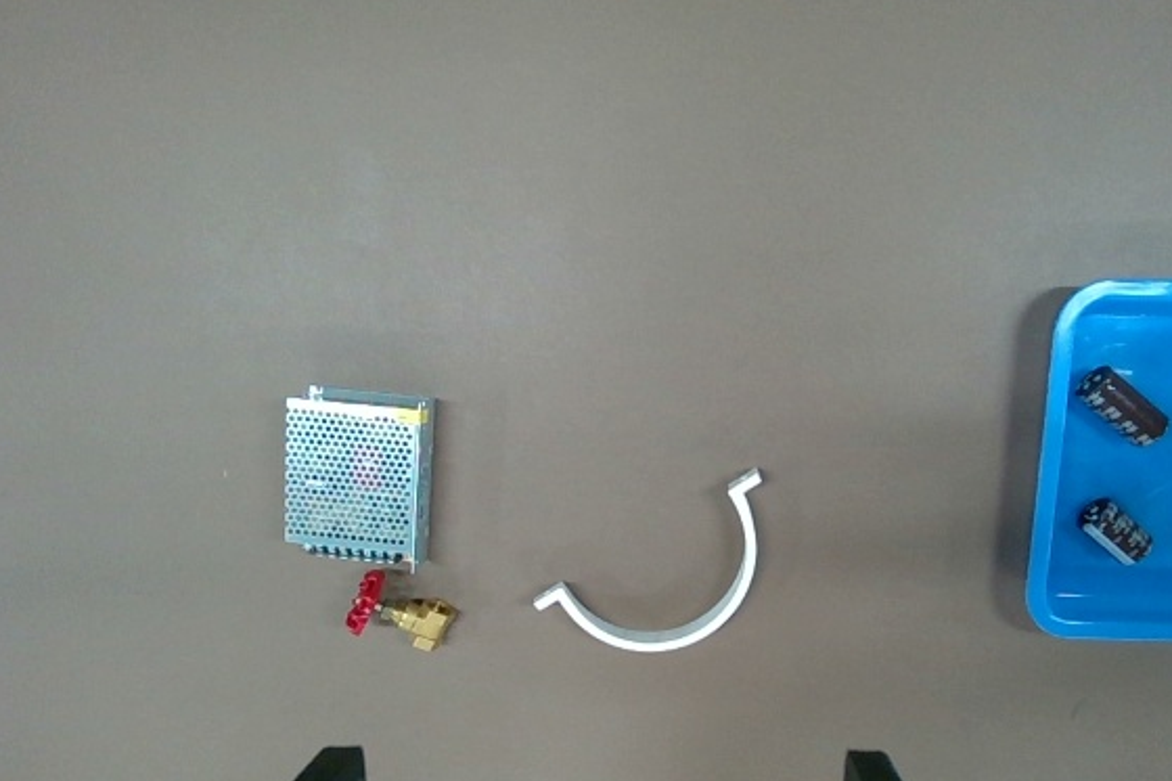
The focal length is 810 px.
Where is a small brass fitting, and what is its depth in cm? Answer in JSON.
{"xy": [423, 616], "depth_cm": 63.1}
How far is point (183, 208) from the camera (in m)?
0.597
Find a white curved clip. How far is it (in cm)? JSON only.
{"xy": [651, 641], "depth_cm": 63.4}
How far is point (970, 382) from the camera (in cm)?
60.7
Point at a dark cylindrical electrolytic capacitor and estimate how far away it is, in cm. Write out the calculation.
Location: (1101, 390)
Opposite edges: (1087, 375), (1158, 437)
Span in pixels = sqrt((1158 - 1087)^2 + (437 - 375)^2) = 94 px
Real span ≈ 6.6 cm
Depth = focal length * real span / span in pixels = 810 * 6.6 / 94 = 56.9 cm
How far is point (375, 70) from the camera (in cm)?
57.6
